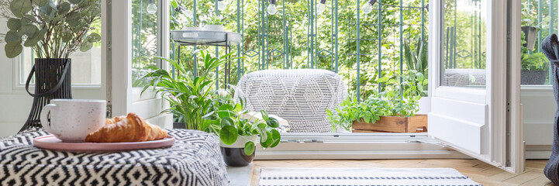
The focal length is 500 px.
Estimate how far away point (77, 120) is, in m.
0.91
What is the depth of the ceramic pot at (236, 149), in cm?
224.2
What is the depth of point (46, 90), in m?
2.02
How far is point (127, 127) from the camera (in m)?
0.91
